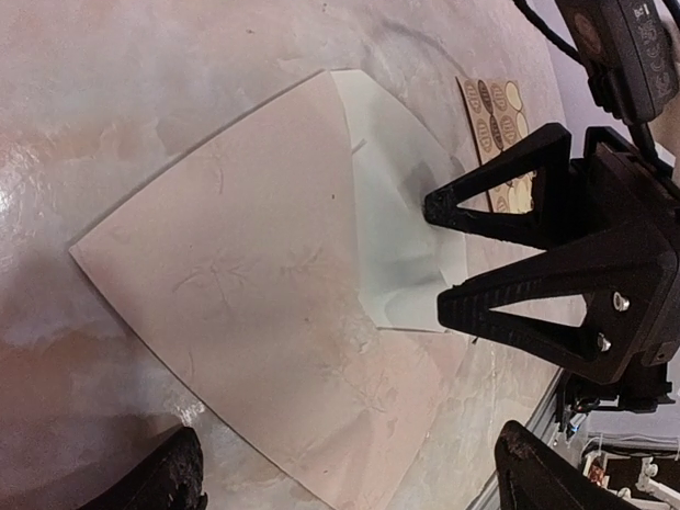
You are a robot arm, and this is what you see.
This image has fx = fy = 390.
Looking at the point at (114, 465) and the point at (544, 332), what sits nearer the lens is the point at (114, 465).
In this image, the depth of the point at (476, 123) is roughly 23.7 centimeters.
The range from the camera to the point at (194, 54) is 10.2 centimeters.
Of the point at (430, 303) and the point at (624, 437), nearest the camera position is the point at (430, 303).
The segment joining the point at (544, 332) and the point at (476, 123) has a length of 16.1 centimeters.
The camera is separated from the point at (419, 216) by 18.2 centimeters.
